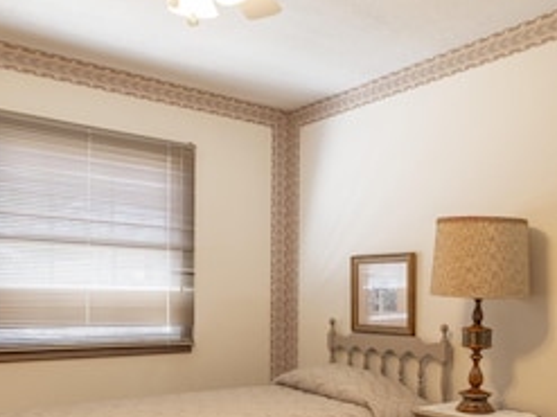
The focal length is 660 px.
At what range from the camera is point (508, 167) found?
2.98 m

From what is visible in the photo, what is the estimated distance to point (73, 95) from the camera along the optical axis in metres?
3.78

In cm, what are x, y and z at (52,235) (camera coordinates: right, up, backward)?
(-115, -16, -362)

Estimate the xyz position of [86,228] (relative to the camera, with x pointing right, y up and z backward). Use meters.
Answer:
(-1.01, -0.13, -3.72)

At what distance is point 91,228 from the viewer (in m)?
3.73

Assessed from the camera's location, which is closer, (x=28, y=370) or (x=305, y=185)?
(x=28, y=370)

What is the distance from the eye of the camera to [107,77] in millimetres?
3880

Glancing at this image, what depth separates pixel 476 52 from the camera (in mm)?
3194

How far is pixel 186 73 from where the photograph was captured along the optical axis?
3.89 meters

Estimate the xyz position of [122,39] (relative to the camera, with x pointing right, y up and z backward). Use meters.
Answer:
(-0.73, 0.79, -3.46)

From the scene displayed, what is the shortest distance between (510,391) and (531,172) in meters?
1.00

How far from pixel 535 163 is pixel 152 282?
222 cm

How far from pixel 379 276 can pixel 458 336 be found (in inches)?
25.5

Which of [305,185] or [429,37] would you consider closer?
[429,37]

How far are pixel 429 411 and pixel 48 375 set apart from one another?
201 centimetres

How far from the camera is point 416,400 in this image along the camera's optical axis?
10.1 ft

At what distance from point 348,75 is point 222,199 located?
3.57ft

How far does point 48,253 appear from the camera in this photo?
142 inches

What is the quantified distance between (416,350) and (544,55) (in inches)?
61.4

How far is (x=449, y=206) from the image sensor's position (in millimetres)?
3270

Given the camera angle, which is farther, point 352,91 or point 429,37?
point 352,91
